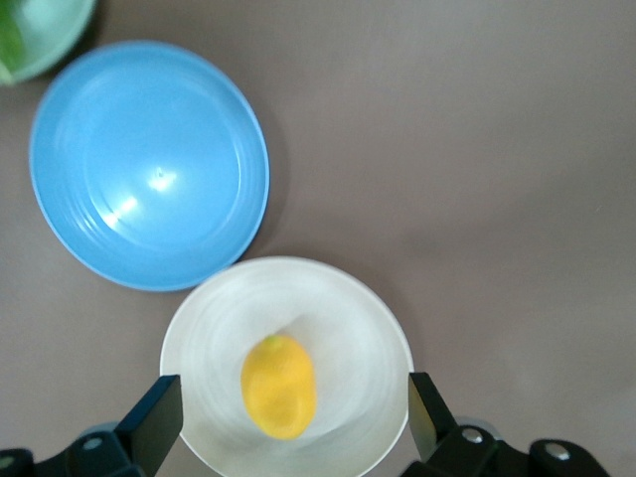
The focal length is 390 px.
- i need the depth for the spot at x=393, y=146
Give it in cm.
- 32.4 centimetres
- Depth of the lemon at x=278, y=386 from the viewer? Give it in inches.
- 11.8 inches
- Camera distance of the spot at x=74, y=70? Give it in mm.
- 291 millimetres
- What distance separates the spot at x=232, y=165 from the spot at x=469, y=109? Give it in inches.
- 8.0 inches
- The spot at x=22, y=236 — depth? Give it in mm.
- 350 millimetres
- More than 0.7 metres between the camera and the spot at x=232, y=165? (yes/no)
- No
